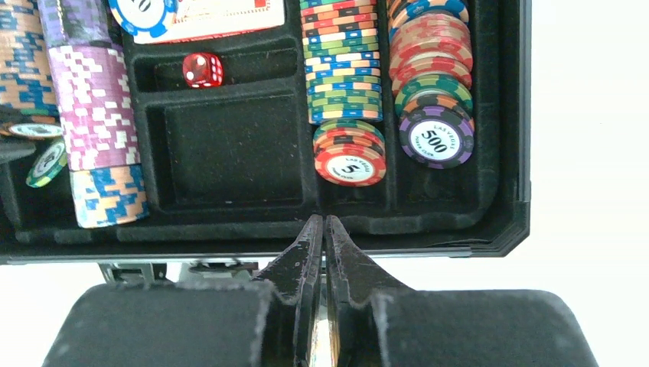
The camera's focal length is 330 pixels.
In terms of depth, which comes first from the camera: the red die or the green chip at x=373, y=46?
green chip
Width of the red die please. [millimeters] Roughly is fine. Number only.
23
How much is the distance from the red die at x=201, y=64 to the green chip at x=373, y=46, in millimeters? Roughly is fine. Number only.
99
